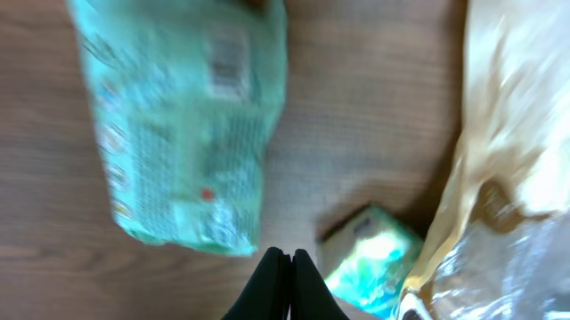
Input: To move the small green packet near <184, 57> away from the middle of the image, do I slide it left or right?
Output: left
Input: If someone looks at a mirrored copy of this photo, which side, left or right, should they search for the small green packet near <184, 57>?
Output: right
